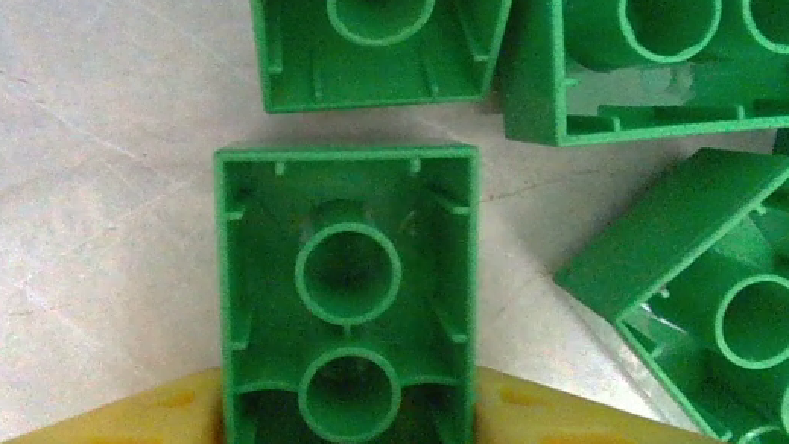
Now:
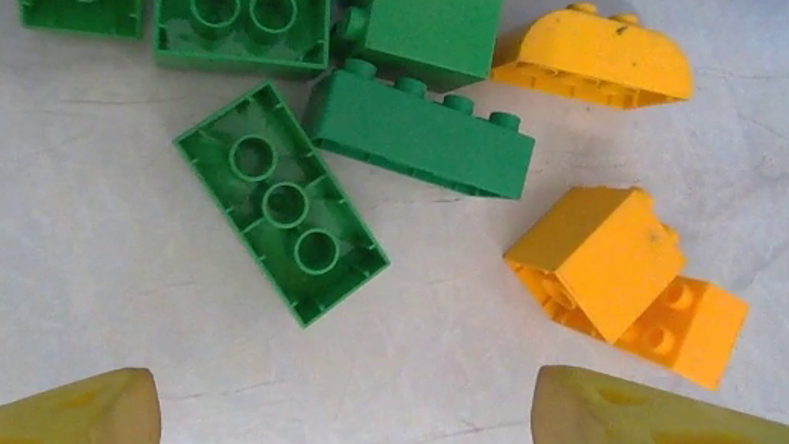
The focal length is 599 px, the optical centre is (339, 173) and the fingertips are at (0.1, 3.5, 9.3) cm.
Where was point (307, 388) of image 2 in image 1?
out of view
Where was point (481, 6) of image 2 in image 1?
out of view
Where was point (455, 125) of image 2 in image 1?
out of view
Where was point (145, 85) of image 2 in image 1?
[482, 175]
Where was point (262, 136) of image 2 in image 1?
[781, 277]
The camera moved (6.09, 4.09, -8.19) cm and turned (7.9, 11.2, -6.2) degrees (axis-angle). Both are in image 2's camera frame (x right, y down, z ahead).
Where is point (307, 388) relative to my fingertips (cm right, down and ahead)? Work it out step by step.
In image 1: out of view, so can't triangulate
Depth by eye ≈ 19.1 cm
Right of the camera = (x − centre x) × depth / focal length = (307 − 339) × 19.1 / 599 = -1.0 cm
Down from the camera = (y − centre y) × depth / focal length = (388 − 173) × 19.1 / 599 = 6.9 cm
Offset = (right, down, depth) − fingertips = (-1.0, 6.9, 19.1) − (0.1, 3.5, 9.3) = (-1.1, 3.4, 9.8) cm
Would closing now pinch that exact spot? no
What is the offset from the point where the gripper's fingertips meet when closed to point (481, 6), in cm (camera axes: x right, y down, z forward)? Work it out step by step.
In image 1: out of view, so can't triangulate
Depth by eye ≈ 17.2 cm
Right of the camera = (x − centre x) × depth / focal length = (481 − 339) × 17.2 / 599 = 4.1 cm
Down from the camera = (y − centre y) × depth / focal length = (6 − 173) × 17.2 / 599 = -4.8 cm
Offset = (right, down, depth) − fingertips = (4.1, -4.8, 17.2) − (0.1, 3.5, 9.3) = (4.0, -8.3, 7.9) cm
Would closing now pinch that exact spot? no
